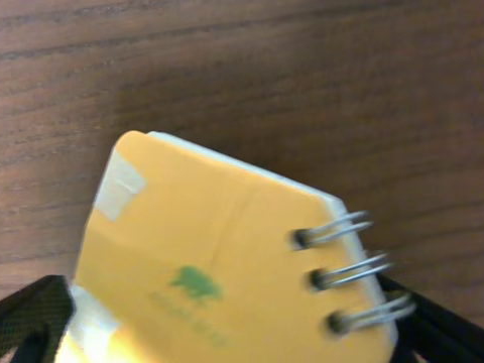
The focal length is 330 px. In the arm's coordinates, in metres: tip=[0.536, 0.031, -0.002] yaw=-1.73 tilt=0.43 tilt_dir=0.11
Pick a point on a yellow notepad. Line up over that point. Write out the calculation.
Yellow notepad: pixel (194, 270)
Going straight down, the gripper lands at: (209, 300)
Offset right in the picture ~ -0.001 m
Offset up in the picture ~ 0.014 m
Picture right, in the arm's axes = (cos(yaw), sin(yaw)) = (cos(-1.73), sin(-1.73)) = (-0.159, -0.987)
Picture up, in the arm's axes = (-sin(yaw), cos(yaw)) = (0.987, -0.159)
Move = offset right * picture right + offset up * picture up = -0.001 * (-0.159, -0.987) + 0.014 * (0.987, -0.159) = (0.014, -0.001) m
Goal = tip + move = (0.536, 0.031) + (0.014, -0.001) = (0.550, 0.030) m
Distance to move = sqrt(0.014**2 + (-0.001)**2) = 0.014 m
Lined up to begin with (within 0.02 m)? 0.014 < 0.02, so yes
